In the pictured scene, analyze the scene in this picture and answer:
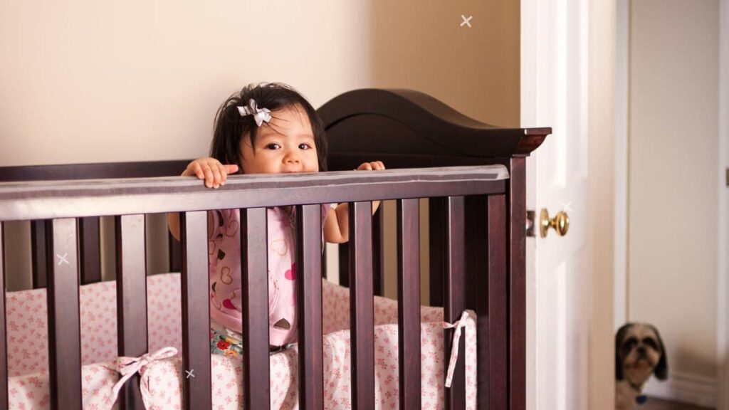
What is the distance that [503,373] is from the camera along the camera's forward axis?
4.69 feet

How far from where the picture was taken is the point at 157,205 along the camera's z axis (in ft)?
3.33

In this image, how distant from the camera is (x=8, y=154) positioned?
1693mm

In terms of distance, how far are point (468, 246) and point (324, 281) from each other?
604mm

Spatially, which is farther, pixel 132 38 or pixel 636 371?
pixel 636 371

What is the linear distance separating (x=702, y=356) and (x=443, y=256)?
2464 millimetres

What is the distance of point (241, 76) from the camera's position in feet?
6.64

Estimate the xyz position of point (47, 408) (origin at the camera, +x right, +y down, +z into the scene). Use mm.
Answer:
(-391, 251, 1017)

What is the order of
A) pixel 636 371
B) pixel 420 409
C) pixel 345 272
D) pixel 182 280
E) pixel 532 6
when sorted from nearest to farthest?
pixel 182 280
pixel 420 409
pixel 532 6
pixel 345 272
pixel 636 371

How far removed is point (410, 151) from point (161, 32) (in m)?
0.67

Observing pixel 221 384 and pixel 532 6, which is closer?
pixel 221 384

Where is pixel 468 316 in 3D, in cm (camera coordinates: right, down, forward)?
(18, 19, 140)

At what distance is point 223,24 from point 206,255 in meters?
1.05

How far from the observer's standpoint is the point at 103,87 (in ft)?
5.90

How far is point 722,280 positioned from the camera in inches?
128

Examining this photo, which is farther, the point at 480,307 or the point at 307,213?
the point at 480,307

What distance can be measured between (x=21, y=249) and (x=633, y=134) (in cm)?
257

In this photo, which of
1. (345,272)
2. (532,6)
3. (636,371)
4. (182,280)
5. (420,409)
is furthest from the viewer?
(636,371)

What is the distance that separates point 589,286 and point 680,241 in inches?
61.6

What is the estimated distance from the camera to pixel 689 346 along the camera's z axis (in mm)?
3432

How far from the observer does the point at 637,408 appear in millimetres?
3396

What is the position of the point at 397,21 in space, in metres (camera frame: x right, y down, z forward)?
(0.09, -0.52, 2.35)

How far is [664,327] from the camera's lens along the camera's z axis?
11.5ft
